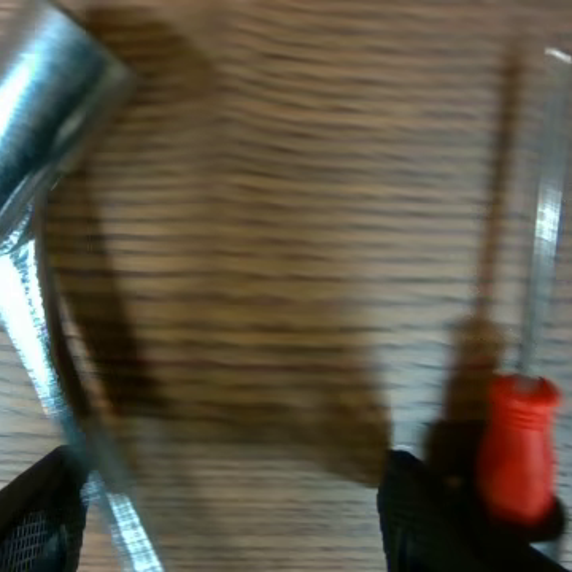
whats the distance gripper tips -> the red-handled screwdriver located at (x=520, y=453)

~0.049 m

